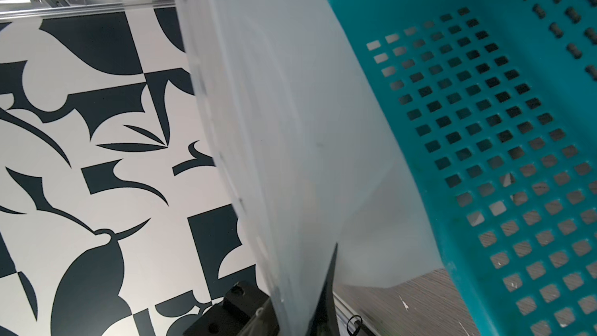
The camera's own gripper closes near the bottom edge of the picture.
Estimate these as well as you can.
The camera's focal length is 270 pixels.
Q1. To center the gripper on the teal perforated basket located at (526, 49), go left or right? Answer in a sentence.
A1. Relative to my fingers, the teal perforated basket located at (526, 49) is on my right.

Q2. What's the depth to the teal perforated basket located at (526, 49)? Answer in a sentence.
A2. In camera coordinates, the teal perforated basket located at (526, 49) has a depth of 168 mm.

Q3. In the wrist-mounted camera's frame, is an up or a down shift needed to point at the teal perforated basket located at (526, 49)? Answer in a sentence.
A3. Pointing the TCP at the teal perforated basket located at (526, 49) means moving it in the image up.

